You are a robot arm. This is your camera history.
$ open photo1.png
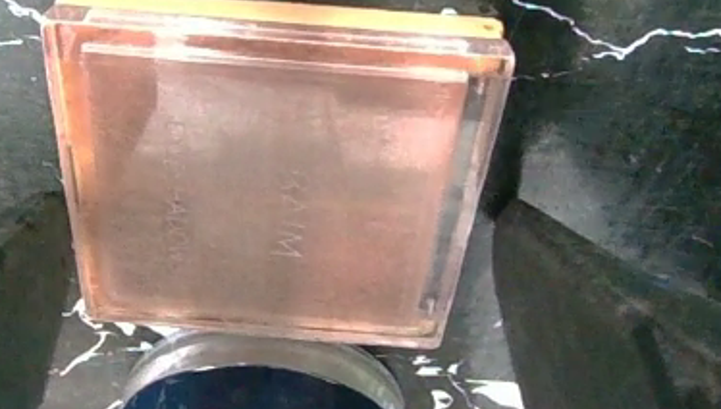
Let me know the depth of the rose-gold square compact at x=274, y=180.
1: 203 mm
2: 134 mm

2: 134 mm

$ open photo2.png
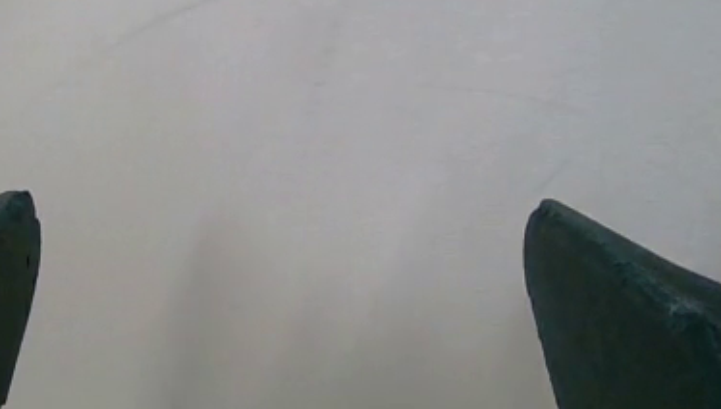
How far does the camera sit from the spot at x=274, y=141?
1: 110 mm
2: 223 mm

2: 223 mm

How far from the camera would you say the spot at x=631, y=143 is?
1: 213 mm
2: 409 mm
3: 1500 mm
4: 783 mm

1: 213 mm

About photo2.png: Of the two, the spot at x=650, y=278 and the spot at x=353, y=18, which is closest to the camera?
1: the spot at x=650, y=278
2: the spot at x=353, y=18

1: the spot at x=650, y=278

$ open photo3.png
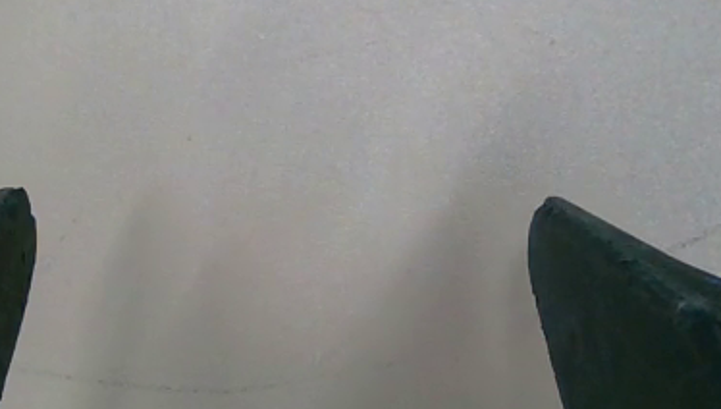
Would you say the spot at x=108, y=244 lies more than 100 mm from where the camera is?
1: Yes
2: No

1: Yes

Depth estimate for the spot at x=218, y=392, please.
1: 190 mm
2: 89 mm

1: 190 mm

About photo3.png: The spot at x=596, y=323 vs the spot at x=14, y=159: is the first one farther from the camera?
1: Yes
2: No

2: No

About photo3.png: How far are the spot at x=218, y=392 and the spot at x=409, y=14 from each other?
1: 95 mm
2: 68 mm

1: 95 mm

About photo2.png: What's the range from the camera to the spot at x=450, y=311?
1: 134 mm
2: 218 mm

2: 218 mm

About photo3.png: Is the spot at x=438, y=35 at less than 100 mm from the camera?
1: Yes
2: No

2: No

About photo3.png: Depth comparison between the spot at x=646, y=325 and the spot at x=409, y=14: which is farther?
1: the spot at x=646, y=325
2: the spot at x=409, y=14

2: the spot at x=409, y=14

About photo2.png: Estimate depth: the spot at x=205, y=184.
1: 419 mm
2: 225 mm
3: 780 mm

2: 225 mm

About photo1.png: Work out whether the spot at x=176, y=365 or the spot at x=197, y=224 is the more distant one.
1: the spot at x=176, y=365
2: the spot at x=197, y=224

1: the spot at x=176, y=365

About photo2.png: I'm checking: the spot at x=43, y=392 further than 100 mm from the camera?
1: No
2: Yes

2: Yes

